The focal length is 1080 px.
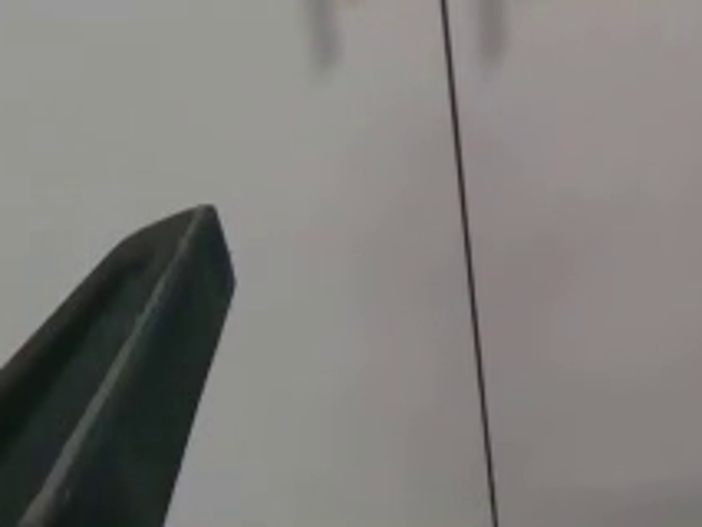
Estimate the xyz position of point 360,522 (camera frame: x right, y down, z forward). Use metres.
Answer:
(0.009, 0.172, 0.715)

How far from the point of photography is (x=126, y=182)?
580 mm

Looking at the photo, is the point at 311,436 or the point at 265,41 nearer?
the point at 265,41

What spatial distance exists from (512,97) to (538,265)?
0.104 m

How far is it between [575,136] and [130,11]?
222mm

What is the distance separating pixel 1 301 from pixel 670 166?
37.5 centimetres

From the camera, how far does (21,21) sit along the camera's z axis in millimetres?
534

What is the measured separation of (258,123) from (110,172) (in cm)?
8.4

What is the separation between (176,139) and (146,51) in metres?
0.048

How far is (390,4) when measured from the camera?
50.9cm

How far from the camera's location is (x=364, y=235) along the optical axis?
58.5 cm

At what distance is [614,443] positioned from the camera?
25.86 inches

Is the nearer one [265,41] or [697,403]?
[265,41]

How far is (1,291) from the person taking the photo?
628mm

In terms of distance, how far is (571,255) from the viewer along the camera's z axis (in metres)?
0.579

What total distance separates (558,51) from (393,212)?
125 mm

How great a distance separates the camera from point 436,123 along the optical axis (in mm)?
542

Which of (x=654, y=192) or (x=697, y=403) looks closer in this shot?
(x=654, y=192)

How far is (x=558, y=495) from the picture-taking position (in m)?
0.688

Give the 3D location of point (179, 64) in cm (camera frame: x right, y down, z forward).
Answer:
(-8.0, -9.6, 53.8)

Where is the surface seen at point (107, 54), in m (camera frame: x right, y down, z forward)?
(-0.113, -0.100, 0.539)
